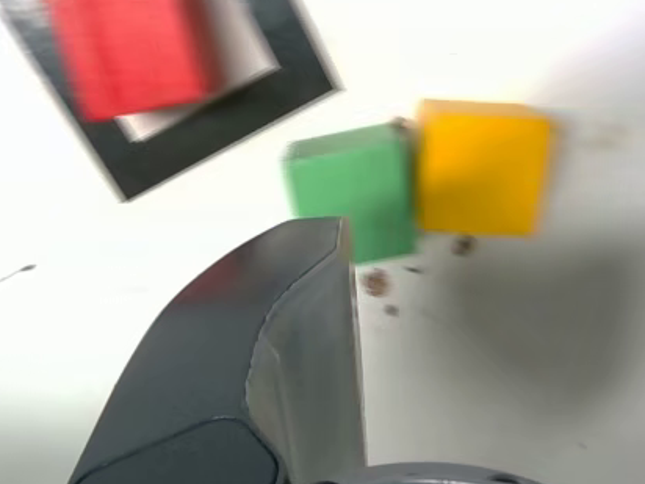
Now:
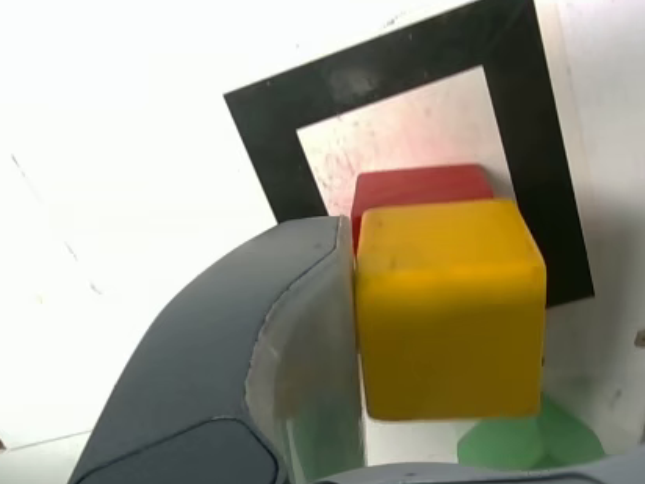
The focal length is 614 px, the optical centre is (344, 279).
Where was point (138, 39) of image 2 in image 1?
out of view
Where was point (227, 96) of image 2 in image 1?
out of view
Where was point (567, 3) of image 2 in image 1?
out of view
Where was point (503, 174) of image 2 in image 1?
out of view
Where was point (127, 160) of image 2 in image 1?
out of view
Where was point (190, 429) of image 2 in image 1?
on the gripper
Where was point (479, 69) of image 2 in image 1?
out of view
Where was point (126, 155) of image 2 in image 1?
out of view
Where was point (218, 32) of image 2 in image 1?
out of view
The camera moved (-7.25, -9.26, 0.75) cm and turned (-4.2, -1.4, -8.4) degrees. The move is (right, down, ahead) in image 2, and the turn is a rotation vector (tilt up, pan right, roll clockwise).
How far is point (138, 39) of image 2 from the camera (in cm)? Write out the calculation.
Match in image 1: out of view, so can't triangulate
Depth by eye ≈ 18.8 cm
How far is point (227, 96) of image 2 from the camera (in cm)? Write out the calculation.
Match in image 1: out of view, so can't triangulate
Depth by eye ≈ 19.4 cm
